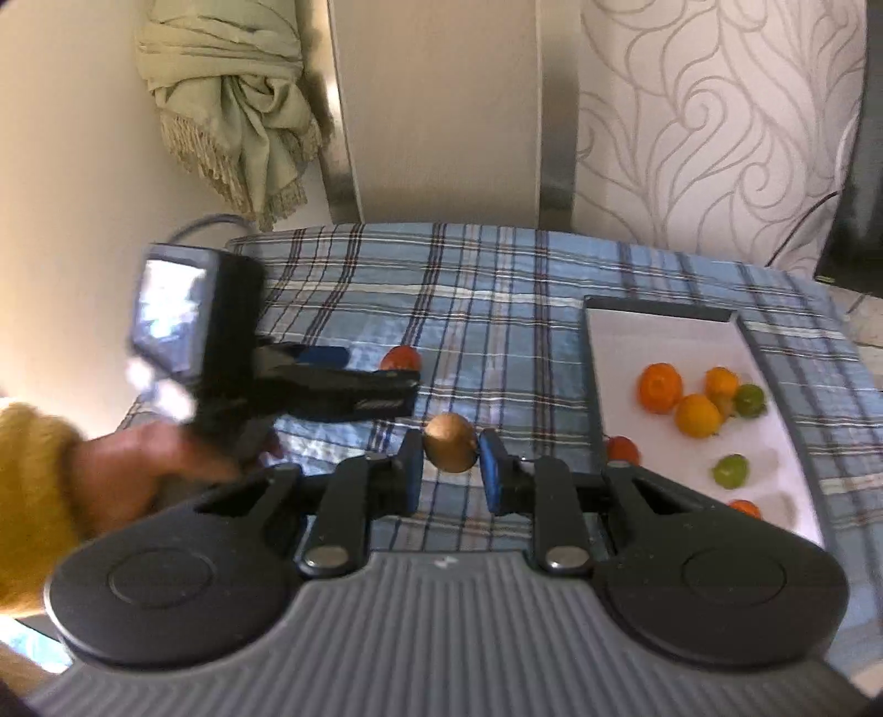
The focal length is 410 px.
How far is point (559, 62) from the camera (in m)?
0.422
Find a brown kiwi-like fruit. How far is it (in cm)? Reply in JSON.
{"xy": [448, 437], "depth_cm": 13.1}
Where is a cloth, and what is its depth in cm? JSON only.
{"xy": [222, 65], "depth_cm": 37.4}
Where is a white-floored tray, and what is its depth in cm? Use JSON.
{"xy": [629, 335], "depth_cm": 36.5}
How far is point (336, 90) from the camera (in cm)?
50.5
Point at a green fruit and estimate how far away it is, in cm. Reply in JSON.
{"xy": [731, 471], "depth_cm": 23.0}
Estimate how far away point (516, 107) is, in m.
0.486
